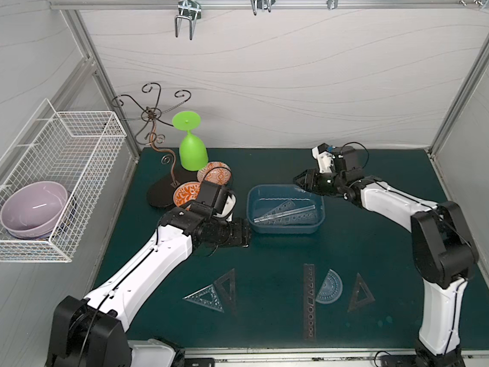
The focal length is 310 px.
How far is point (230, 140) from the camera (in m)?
1.212
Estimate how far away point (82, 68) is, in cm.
90.6
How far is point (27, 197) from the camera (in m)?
0.619
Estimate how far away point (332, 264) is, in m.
0.941
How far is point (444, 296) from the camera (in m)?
0.573
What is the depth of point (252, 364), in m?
0.777
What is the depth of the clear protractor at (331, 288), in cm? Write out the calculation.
Edges: (324, 303), (338, 274)
Actual span ~ 8.9 cm
Apparent span = sqrt((338 - 324)**2 + (303 - 274)**2) = 32 px
Distance = focal length * actual span / apparent span = 310 * 8.9 / 32 = 86.2 cm
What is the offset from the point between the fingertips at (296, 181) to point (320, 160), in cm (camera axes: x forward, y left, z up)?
-6.1, -6.4, 6.1
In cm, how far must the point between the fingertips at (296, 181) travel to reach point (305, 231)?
16.8
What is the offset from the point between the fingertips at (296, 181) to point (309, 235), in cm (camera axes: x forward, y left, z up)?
3.1, -4.2, -17.3
